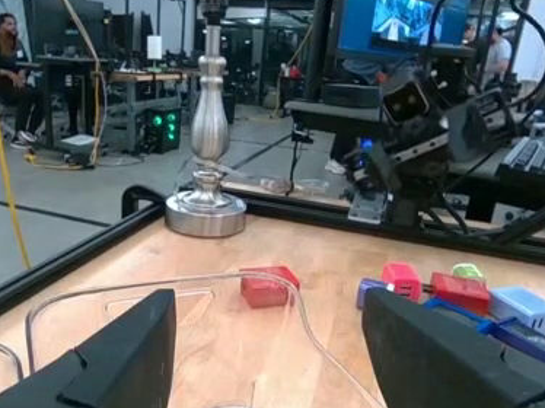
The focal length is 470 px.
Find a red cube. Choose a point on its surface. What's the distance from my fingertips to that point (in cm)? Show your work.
Where the fingertips would meet: at (267, 304), depth ≈ 11.0 cm
Red cube: at (464, 292), depth ≈ 49.2 cm
Ahead = object depth − fingertip depth = 49.2 − 11.0 = 38.2 cm
Right of the fingertips ≈ 24.1 cm
Down from the fingertips ≈ 5.4 cm
Straight-line distance = √(ahead² + right² + down²) = √(38.2² + 24.1² + 5.4²) = 45.5 cm
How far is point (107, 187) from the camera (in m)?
3.74
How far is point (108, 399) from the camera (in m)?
0.06
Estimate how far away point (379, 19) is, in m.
1.14
